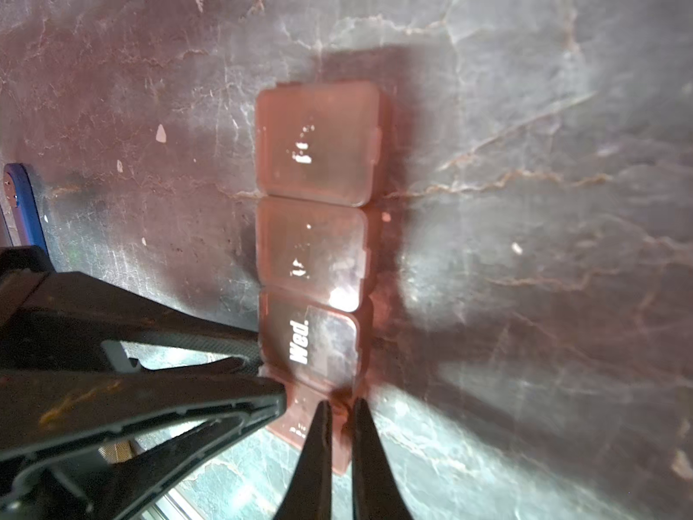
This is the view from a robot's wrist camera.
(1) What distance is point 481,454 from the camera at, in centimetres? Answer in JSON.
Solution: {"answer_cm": 10.0}
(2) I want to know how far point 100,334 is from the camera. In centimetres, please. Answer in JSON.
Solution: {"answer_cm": 9.6}
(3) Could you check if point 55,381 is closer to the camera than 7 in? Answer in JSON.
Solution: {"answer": true}
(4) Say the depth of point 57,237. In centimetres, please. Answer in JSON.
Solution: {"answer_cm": 23.8}
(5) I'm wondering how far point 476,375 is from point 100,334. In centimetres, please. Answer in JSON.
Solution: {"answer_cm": 12.4}
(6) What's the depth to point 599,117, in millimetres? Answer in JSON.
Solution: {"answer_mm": 68}
